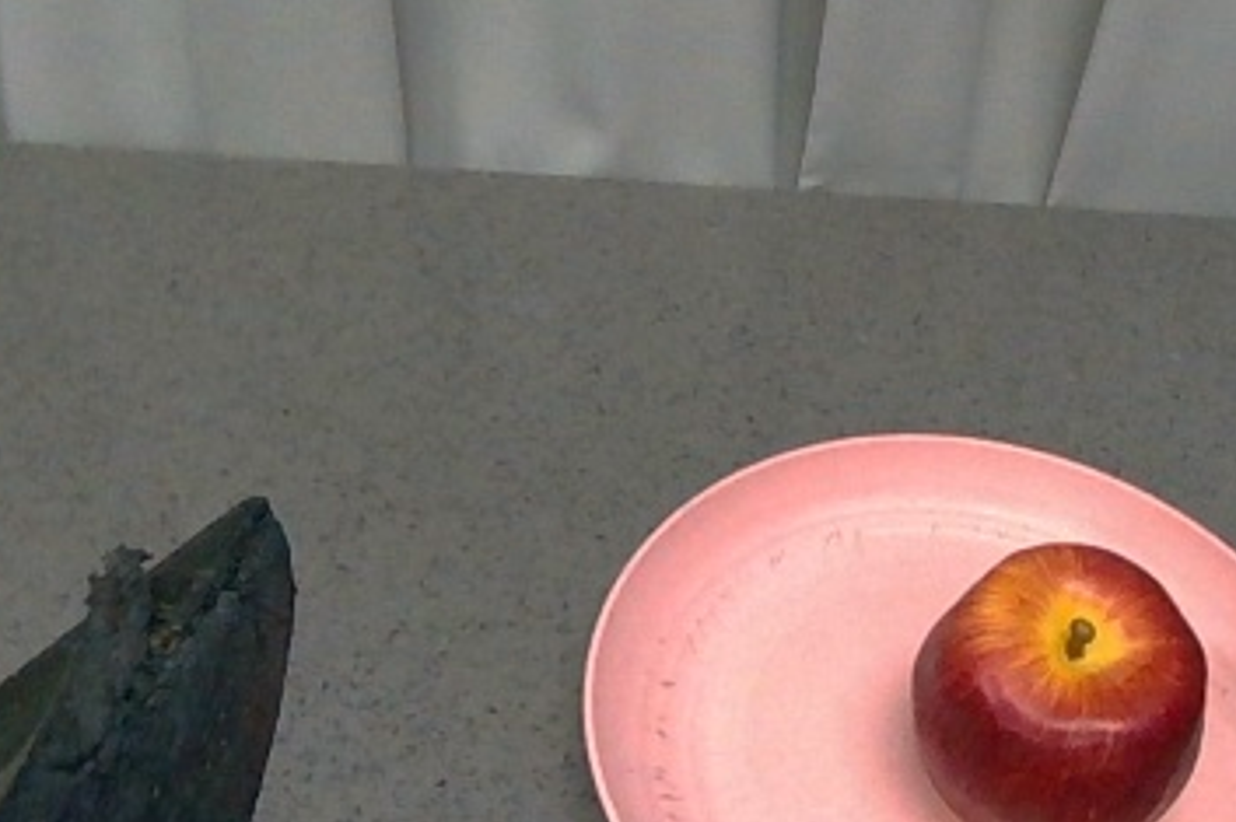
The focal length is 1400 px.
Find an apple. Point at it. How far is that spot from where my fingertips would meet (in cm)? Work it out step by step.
Where the fingertips would meet: at (869, 545), depth ≈ 10.2 cm
Apple: at (1062, 673), depth ≈ 36.2 cm
Forward = object depth - fingertip depth = 36.2 - 10.2 = 26.0 cm
Right of the fingertips ≈ 7.6 cm
Down from the fingertips ≈ 8.1 cm
Distance = sqrt(forward^2 + right^2 + down^2) = sqrt(26.0^2 + 7.6^2 + 8.1^2) = 28.3 cm
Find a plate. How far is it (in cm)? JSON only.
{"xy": [768, 795], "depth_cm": 40.4}
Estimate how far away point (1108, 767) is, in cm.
35.2
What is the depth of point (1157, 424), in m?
0.568
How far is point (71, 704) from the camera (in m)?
0.075
